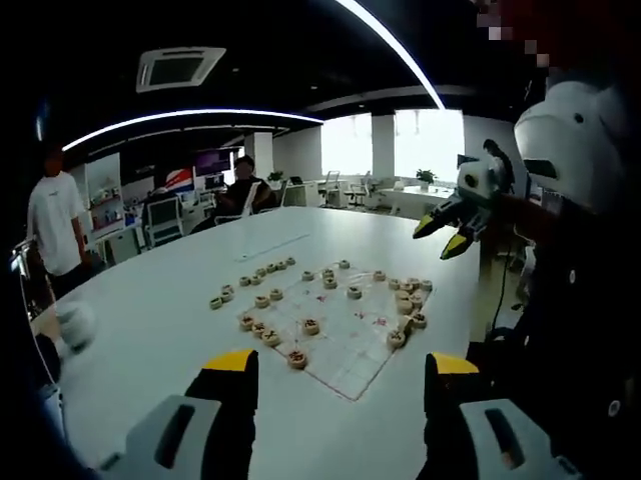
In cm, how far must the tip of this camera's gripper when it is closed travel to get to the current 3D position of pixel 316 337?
18.6

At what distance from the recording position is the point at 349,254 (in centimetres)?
58.7

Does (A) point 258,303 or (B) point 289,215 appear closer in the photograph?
(A) point 258,303

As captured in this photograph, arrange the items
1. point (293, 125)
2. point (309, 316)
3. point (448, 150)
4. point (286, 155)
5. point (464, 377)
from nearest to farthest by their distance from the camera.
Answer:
point (464, 377) → point (309, 316) → point (448, 150) → point (293, 125) → point (286, 155)

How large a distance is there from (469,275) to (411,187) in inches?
109.84

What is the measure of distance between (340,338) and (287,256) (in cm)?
35.0

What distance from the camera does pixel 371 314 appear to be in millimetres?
342

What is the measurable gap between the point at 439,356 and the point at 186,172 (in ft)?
23.686

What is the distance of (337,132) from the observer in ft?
15.396

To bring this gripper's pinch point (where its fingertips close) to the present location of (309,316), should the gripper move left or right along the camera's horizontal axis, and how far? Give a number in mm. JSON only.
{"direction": "left", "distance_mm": 41}

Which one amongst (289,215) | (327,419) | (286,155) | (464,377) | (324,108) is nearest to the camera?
(464,377)

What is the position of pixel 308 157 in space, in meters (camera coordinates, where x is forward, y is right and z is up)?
(5.308, -0.744, 2.764)

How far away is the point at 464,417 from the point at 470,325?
30.6 centimetres

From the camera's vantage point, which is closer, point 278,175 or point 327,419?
point 327,419

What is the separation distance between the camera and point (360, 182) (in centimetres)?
467.5

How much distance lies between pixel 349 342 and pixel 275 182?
425.0 centimetres

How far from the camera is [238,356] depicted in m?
0.093

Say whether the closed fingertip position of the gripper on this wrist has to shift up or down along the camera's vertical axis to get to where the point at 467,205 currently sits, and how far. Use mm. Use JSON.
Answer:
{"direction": "up", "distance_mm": 148}

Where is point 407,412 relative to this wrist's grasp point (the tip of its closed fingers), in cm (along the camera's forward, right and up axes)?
(4.8, 7.9, -11.5)

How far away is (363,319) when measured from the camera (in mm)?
331

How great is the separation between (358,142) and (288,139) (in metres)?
2.245

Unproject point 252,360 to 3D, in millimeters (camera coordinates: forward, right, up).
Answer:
(96, -44, -54)

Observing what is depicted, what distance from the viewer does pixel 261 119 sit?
4.202m

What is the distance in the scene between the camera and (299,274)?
48.7cm

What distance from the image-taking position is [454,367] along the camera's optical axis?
8.2 cm

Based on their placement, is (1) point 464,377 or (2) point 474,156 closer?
(1) point 464,377

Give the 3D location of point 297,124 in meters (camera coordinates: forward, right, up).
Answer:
(4.935, -1.055, 3.701)
